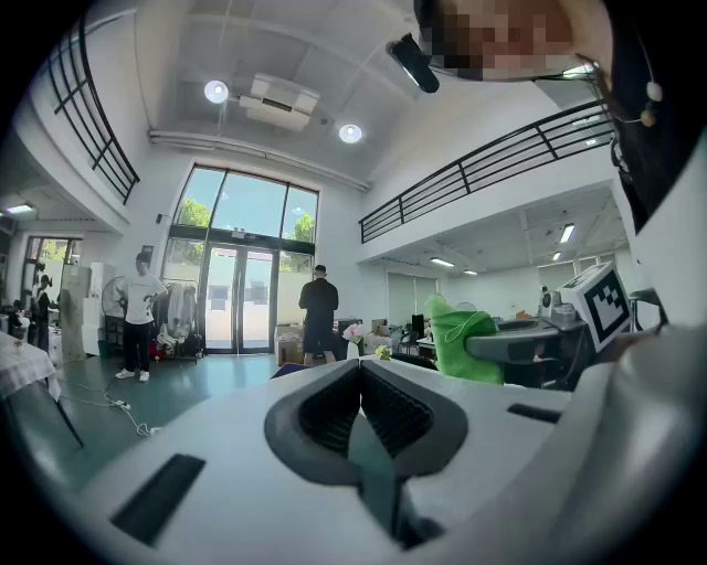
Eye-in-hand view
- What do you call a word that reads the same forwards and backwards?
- A palindrome
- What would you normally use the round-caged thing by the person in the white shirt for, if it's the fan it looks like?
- Blowing air to cool people
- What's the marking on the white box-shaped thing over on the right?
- It has a black square with a blocky white pattern in it, like a fiducial marker.
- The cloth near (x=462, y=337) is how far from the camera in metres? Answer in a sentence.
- From where the picture was taken, the cloth near (x=462, y=337) is about 0.16 m away.
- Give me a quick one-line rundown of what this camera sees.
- A fisheye view past a gripper's dark jaws into a bright, high-ceilinged room with people standing around, big glass doors and railed upper levels.
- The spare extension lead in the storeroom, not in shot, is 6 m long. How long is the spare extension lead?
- 6 m
